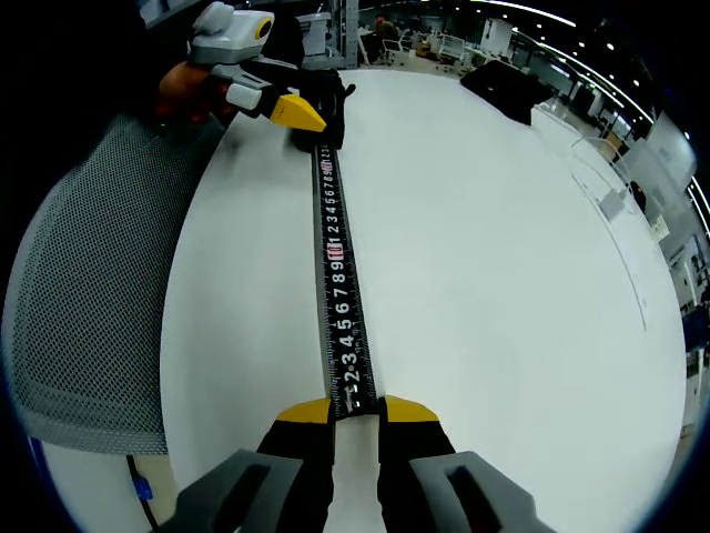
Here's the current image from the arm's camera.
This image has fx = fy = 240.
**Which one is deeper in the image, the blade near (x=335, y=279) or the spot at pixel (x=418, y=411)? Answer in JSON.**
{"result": "blade near (x=335, y=279)"}

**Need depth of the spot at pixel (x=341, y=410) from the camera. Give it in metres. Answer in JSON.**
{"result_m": 0.101}

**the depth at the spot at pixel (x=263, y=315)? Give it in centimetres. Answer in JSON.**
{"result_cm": 14.4}

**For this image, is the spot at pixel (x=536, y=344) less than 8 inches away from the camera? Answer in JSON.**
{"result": true}

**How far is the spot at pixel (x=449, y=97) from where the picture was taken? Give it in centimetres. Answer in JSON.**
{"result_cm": 29.2}

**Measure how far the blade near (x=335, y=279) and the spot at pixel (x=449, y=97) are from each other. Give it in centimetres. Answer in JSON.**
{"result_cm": 39.4}

